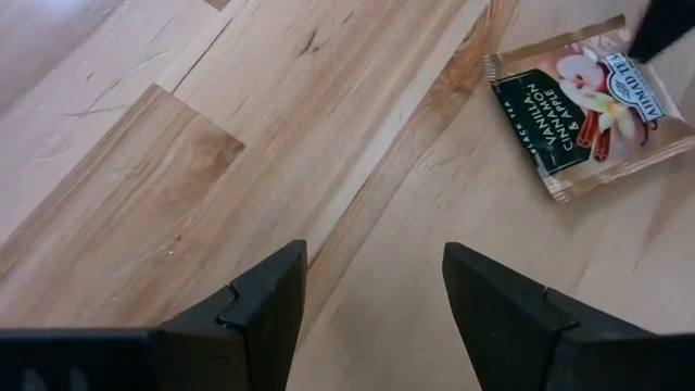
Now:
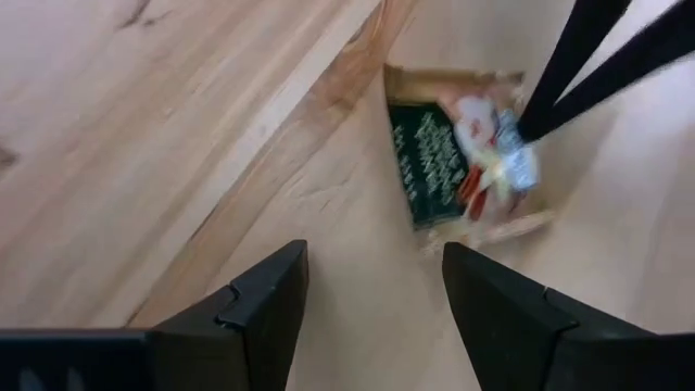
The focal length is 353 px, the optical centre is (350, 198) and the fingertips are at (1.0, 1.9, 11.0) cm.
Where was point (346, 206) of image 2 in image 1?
[474, 169]
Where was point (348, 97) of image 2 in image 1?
[466, 84]
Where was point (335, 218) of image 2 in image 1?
[465, 181]
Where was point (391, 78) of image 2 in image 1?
[492, 64]
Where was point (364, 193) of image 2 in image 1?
[489, 157]
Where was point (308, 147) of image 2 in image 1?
[437, 126]
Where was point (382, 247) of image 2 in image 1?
[510, 199]
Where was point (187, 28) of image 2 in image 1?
[340, 50]
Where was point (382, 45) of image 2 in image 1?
[493, 38]
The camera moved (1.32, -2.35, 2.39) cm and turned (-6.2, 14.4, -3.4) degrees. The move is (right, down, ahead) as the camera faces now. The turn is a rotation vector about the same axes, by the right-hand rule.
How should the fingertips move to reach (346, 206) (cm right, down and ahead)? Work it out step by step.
In image 1: (474, 169)
Lens distortion: small
With the camera's turn undone = (474, 169) rotated by (6.2, -14.4, 3.4) degrees = (384, 137)
Parallax in y = 137 - 206 = -69 px
Pixels from centre = 137 - 198 = -61 px
Depth = (focal length * move down - pixels from centre * move ahead) / parallax = (353 * (-2.35) - (-61) * 2.39) / (-69) = (-829.55 - (-145.79)) / (-69) = -683.76 / (-69) = 9.9 cm
Right of the camera = (x - centre x) * depth / focal length = (346 - 350) * 9.9 / 353 = -0.1 cm
Down from the camera = (y - centre y) * depth / focal length = (206 - 198) * 9.9 / 353 = 0.2 cm
From the fingertips = (right, down, depth) - fingertips = (-0.1, 0.2, 9.9) - (1.0, 1.9, 11.0) = (-1.1, -1.7, -1.1) cm
Between the fingers? no
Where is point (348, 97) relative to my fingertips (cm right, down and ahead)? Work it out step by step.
In image 1: (466, 84)
Lens distortion: small
With the camera's turn undone = (466, 84) rotated by (6.2, -14.4, 3.4) degrees = (383, 52)
Parallax in y = 52 - 97 = -45 px
Pixels from centre = 52 - 198 = -146 px
Depth = (focal length * move down - pixels from centre * move ahead) / parallax = (353 * (-2.35) - (-146) * 2.39) / (-45) = (-829.55 - (-348.94)) / (-45) = -480.61 / (-45) = 10.7 cm
Right of the camera = (x - centre x) * depth / focal length = (348 - 350) * 10.7 / 353 = -0.1 cm
Down from the camera = (y - centre y) * depth / focal length = (97 - 198) * 10.7 / 353 = -3.1 cm
From the fingertips = (right, down, depth) - fingertips = (-0.1, -3.1, 10.7) - (1.0, 1.9, 11.0) = (-1.1, -5.0, -0.3) cm
Between the fingers? no
